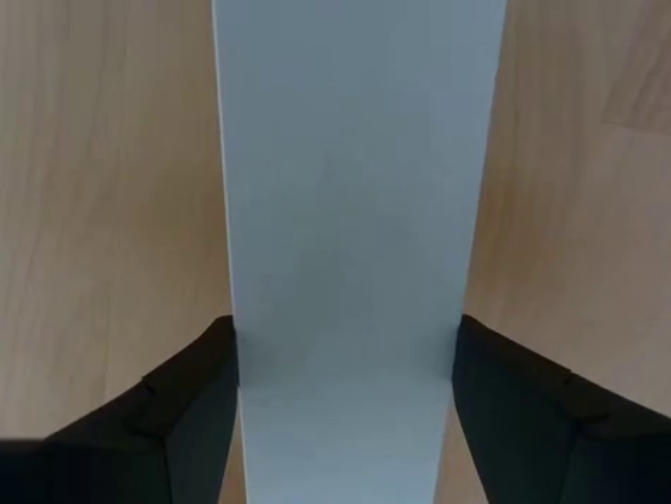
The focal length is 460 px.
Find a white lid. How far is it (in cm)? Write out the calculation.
Location: (358, 213)
Edge pixels: (230, 255), (470, 255)
Span in pixels = 470 - 230 = 240 px
Physical span ~ 4.7 cm
Depth = focal length * physical span / span in pixels = 460 * 4.7 / 240 = 9.0 cm
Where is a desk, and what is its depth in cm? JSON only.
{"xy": [9, 185], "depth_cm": 13.6}
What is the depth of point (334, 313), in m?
0.094
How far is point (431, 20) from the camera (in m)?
0.075
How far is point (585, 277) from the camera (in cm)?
13.1
